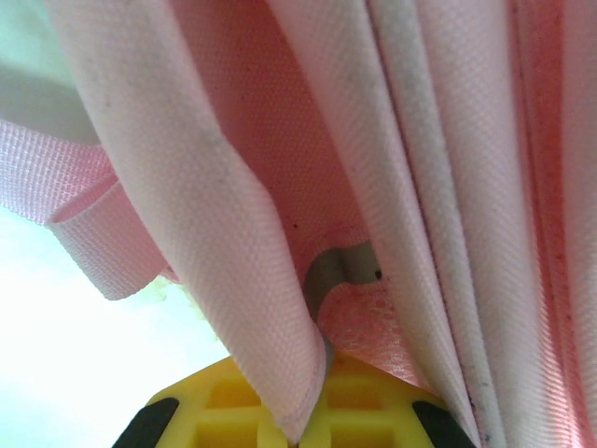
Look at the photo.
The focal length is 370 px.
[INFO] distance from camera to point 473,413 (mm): 66
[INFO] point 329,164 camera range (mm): 71
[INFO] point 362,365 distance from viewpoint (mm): 76
